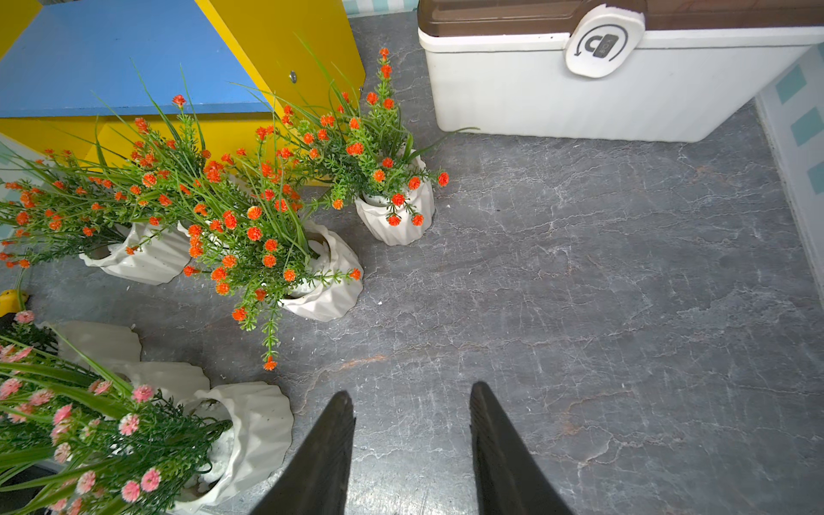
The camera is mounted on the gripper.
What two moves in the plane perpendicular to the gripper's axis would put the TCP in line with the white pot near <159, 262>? 12.7 inches left / 3.7 inches down.
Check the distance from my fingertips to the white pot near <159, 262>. ~16.8 inches.
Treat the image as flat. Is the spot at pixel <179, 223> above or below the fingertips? Above.
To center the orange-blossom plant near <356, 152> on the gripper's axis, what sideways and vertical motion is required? 1.5 inches left / 2.1 inches up.
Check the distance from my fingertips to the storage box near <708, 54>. ~14.4 inches.
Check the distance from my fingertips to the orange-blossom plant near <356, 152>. ~6.7 inches.
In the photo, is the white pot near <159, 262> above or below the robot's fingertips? Above.
